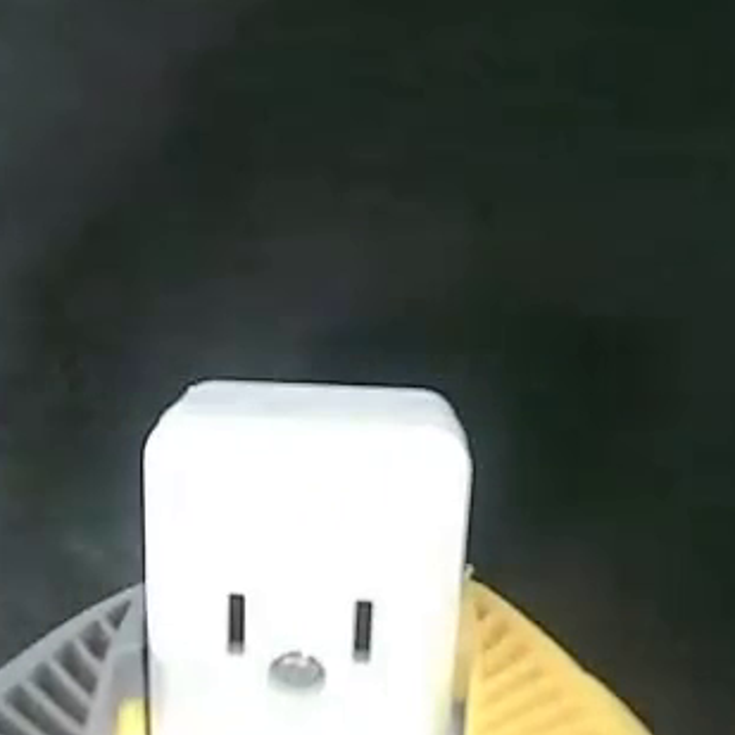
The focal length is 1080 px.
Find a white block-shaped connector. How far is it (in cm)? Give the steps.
Position in the image: (308, 505)
Edges: (151, 655), (453, 655)
Size in pixels = 453 − 151 = 302 px
Actual size ≈ 3.1 cm
Distance = focal length × actual size ÷ size in pixels = 1080 × 3.1 ÷ 302 = 11.1 cm
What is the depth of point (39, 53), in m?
0.125
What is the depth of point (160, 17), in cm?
12.1
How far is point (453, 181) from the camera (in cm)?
12.1
